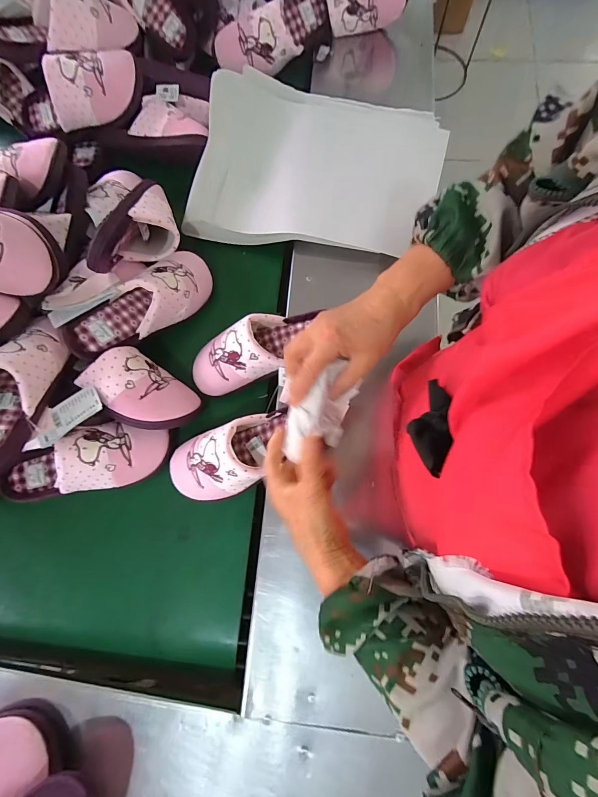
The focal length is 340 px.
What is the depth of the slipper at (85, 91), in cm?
57.1
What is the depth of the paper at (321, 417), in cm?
34.1
